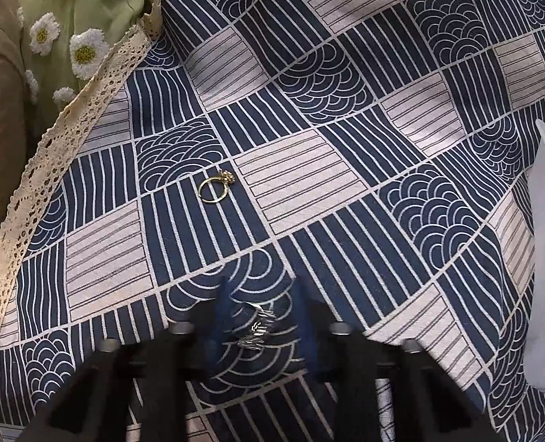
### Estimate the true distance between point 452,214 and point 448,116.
about 10.9 centimetres

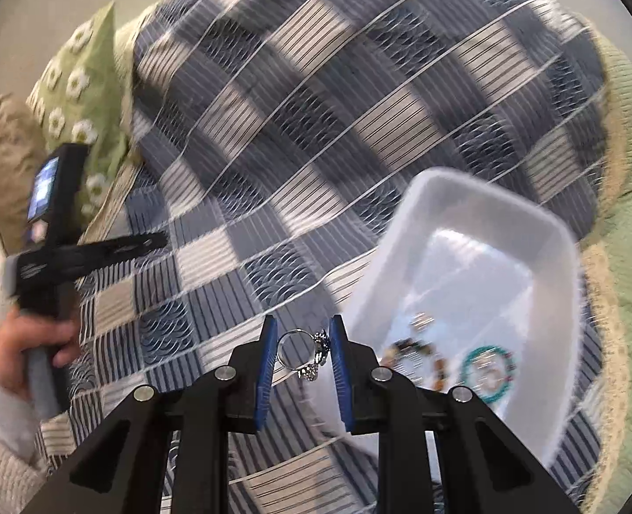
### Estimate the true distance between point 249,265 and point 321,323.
about 11.2 centimetres

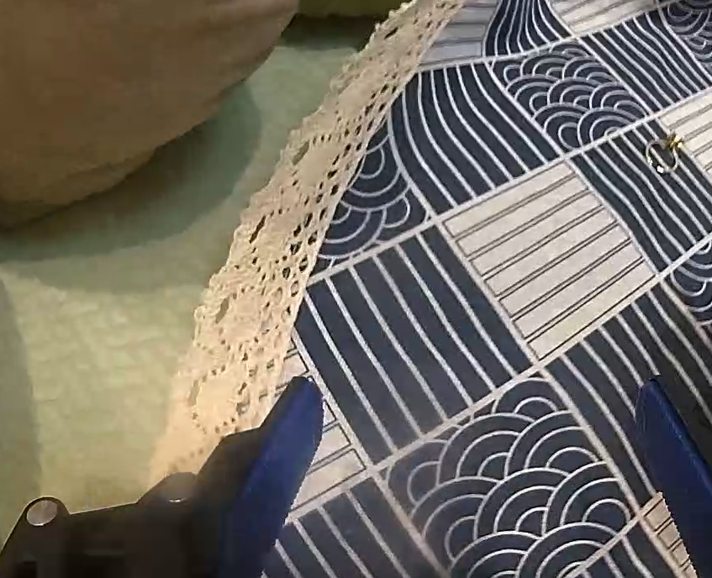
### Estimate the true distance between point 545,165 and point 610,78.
about 8.9 centimetres

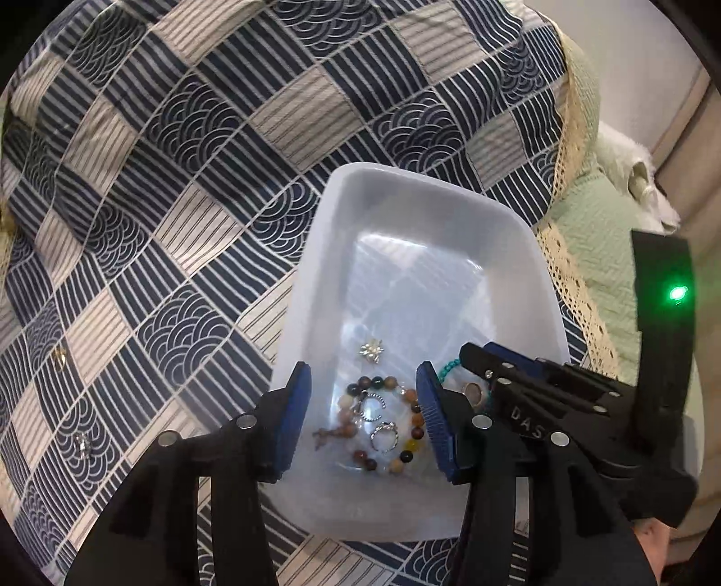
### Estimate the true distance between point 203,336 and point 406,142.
about 24.6 centimetres

